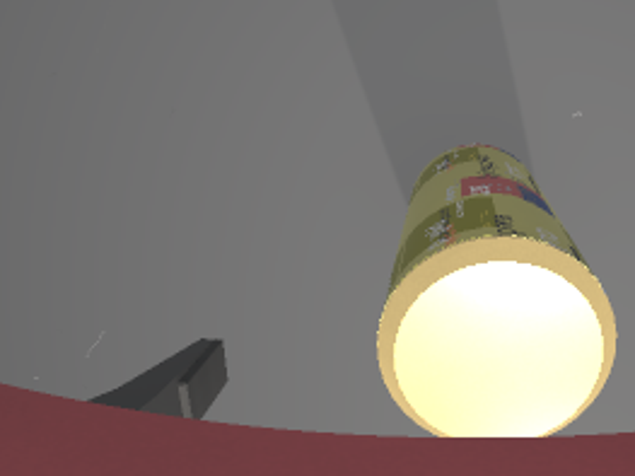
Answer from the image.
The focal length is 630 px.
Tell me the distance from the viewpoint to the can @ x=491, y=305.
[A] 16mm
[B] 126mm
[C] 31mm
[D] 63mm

B

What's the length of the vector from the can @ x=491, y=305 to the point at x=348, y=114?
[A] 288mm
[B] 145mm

B

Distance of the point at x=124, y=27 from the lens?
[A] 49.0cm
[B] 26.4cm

B

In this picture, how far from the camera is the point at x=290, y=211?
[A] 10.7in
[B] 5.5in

A

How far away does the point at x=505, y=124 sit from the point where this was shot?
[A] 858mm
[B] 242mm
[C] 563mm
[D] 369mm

B

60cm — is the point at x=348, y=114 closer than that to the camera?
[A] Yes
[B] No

A

